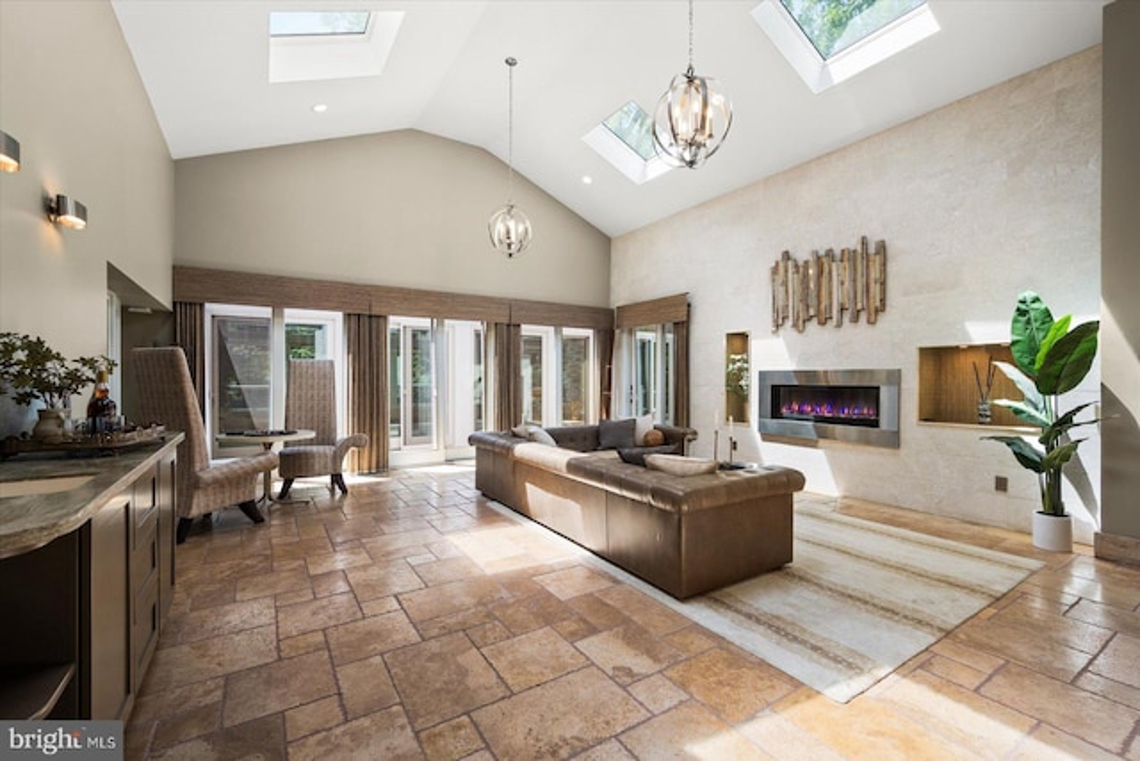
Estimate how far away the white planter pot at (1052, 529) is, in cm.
379.1
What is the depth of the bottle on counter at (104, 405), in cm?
230.5
